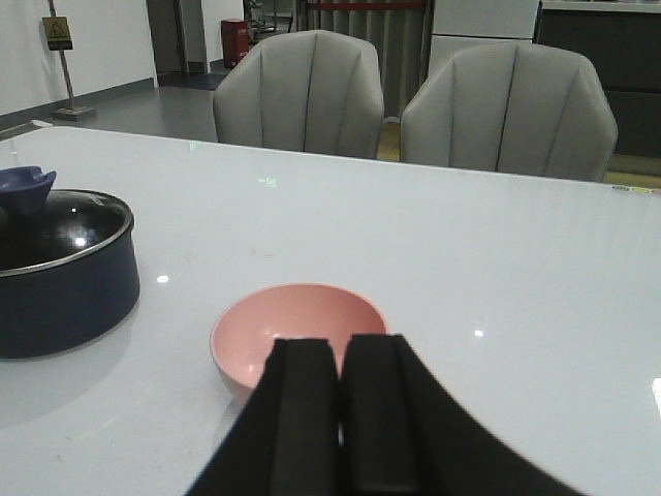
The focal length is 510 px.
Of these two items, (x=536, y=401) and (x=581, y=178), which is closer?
(x=536, y=401)

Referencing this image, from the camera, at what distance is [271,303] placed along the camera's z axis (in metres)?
0.434

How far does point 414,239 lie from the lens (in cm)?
65.7

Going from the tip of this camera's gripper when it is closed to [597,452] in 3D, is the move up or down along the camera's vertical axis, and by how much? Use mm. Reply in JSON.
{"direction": "down", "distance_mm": 121}

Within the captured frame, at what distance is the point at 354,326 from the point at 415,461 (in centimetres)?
35.7

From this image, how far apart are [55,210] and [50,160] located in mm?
518

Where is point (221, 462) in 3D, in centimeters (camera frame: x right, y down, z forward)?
(-1.5, 3.2, 7.4)

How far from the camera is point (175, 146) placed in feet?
3.298

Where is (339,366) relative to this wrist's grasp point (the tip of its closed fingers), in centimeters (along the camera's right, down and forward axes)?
(0.7, 7.5, 30.1)

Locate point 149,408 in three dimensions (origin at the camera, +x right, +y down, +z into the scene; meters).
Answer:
(-0.136, 0.132, 0.392)

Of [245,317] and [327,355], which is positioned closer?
[327,355]

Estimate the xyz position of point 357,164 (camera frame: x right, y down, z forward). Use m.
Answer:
(0.055, -0.129, 0.920)

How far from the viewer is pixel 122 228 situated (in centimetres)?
46.3

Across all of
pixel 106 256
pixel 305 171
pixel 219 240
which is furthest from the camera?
pixel 305 171

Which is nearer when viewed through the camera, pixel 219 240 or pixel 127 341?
pixel 127 341

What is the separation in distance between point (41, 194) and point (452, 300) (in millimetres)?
401

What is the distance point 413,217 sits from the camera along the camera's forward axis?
28.20 inches

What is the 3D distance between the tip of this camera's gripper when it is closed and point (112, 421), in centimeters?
32.7

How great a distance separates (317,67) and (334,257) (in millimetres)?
939

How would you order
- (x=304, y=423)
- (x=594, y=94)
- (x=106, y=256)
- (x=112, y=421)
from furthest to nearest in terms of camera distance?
(x=594, y=94), (x=106, y=256), (x=112, y=421), (x=304, y=423)

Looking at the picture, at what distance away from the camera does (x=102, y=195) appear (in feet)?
1.714

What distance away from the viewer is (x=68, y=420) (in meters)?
0.381

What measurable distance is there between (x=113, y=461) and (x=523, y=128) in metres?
1.156

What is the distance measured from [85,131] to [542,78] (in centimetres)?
103.6

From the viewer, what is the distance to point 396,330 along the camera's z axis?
484mm

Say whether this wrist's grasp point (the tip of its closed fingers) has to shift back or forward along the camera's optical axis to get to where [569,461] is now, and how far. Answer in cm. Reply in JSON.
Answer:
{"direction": "forward", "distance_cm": 23.9}

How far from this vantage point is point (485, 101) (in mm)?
1255
